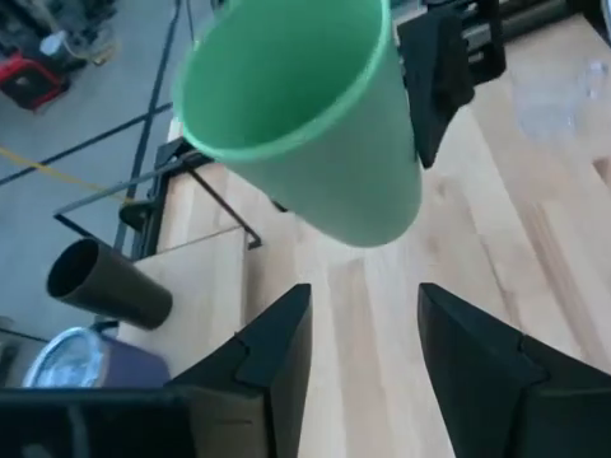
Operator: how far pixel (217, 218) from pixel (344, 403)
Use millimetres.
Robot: 364 mm.
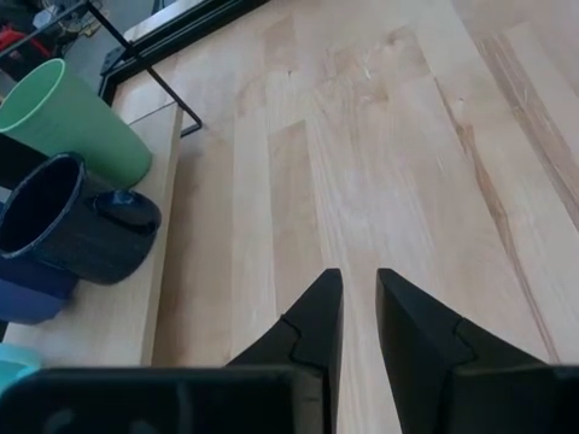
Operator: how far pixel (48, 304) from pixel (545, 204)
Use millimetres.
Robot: 423 mm.
